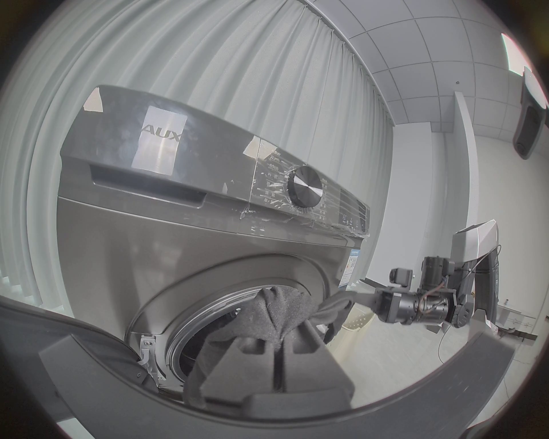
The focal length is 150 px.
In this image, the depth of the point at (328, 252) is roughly 291 millimeters.
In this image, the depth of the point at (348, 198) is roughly 305 millimeters.
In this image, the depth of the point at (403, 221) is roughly 1764 millimeters.
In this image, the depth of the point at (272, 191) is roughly 183 millimeters.
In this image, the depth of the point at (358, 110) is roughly 1227 millimeters.
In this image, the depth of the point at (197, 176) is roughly 130 millimeters.
